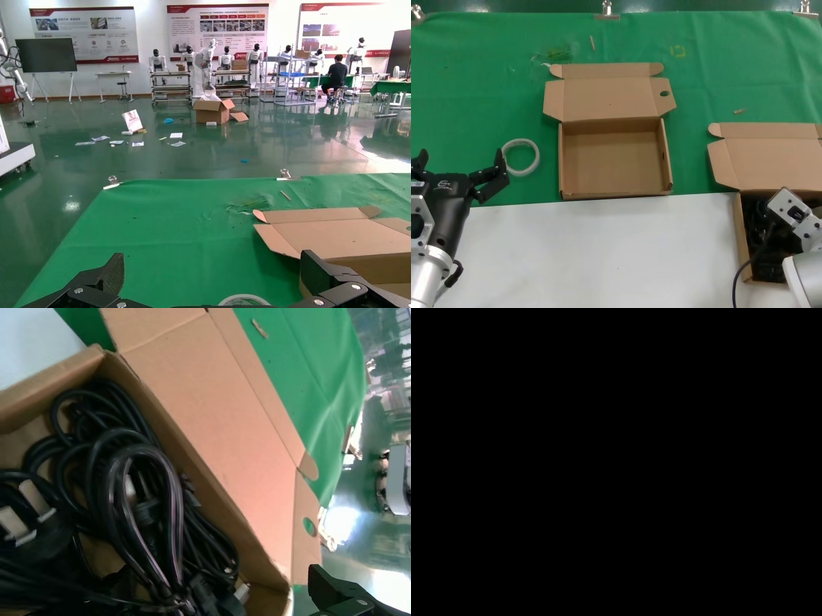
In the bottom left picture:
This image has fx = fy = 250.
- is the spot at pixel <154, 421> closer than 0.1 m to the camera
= no
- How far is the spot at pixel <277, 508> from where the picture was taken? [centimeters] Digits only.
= 24.3
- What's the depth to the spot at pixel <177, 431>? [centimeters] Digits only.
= 16.2
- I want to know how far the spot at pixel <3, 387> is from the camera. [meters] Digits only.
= 0.147
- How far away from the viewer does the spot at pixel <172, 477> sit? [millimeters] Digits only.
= 139
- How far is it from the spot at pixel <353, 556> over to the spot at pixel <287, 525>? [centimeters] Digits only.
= 291.4
